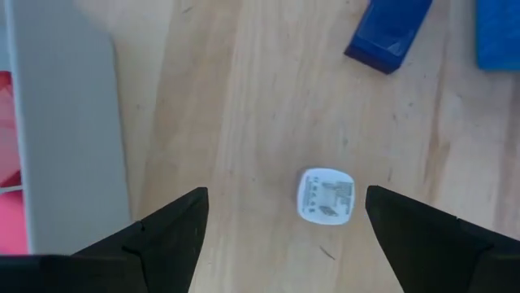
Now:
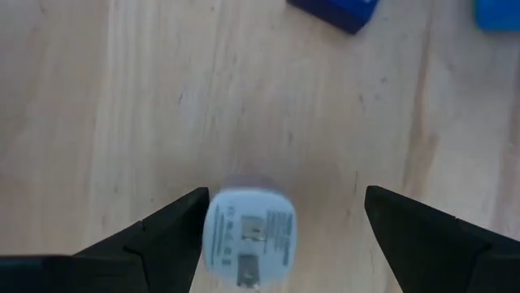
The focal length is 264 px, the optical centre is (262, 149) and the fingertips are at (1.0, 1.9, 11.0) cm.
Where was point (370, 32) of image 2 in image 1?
[401, 73]
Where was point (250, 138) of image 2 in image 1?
[318, 143]
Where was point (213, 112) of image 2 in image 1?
[294, 126]
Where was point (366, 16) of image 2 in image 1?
[398, 63]
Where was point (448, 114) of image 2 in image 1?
[459, 128]
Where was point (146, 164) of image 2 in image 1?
[251, 157]
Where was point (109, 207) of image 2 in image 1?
[226, 183]
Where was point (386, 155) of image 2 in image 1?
[411, 157]
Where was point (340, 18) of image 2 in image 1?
[379, 64]
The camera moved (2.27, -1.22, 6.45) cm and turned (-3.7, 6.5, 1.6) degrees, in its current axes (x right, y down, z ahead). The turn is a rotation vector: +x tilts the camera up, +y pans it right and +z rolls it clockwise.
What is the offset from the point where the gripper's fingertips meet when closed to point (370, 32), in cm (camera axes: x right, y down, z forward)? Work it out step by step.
In image 1: (401, 73)
Lens distortion: small
Corrected for the turn = (401, 73) rotated by (3.7, -6.5, -1.6) degrees = (365, 55)
Disparity in y = 55 - 32 = 23 px
Pixels from centre = 55 - 149 = -94 px
Depth = (focal length * move down - pixels from centre * move ahead) / disparity = (264 * (-1.22) - (-94) * 6.45) / 23 = (-322.08 - (-606.3)) / 23 = 284.22 / 23 = 12.4 cm
Right of the camera = (x - centre x) * depth / focal length = (370 - 262) * 12.4 / 264 = 5.1 cm
Down from the camera = (y - centre y) * depth / focal length = (32 - 149) * 12.4 / 264 = -5.5 cm
From the fingertips = (right, down, depth) - fingertips = (5.1, -5.5, 12.4) - (1.0, 1.9, 11.0) = (4.1, -7.4, 1.4) cm
If I closed now, would that point be between the fingertips? no
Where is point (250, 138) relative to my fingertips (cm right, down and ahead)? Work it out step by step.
In image 1: (318, 143)
Lens distortion: small
Corrected for the turn = (318, 143) rotated by (3.7, -6.5, -1.6) degrees = (287, 125)
Disparity in x = 287 - 250 = 37 px
Pixels from centre = 287 - 262 = 25 px
Depth = (focal length * move right - pixels from centre * move ahead) / disparity = (264 * 2.27 - 25 * 6.45) / 37 = (599.28 - 161.25) / 37 = 438.03 / 37 = 11.8 cm
Right of the camera = (x - centre x) * depth / focal length = (250 - 262) * 11.8 / 264 = -0.5 cm
Down from the camera = (y - centre y) * depth / focal length = (138 - 149) * 11.8 / 264 = -0.5 cm
From the fingertips = (right, down, depth) - fingertips = (-0.5, -0.5, 11.8) - (1.0, 1.9, 11.0) = (-1.5, -2.4, 0.8) cm
If I closed now, would that point be between the fingertips? no
